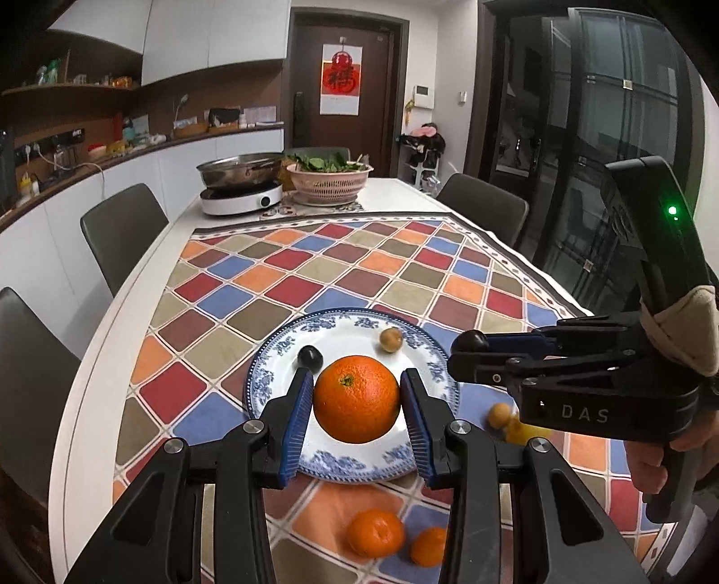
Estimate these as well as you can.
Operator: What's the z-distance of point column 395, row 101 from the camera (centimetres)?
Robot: 184.0
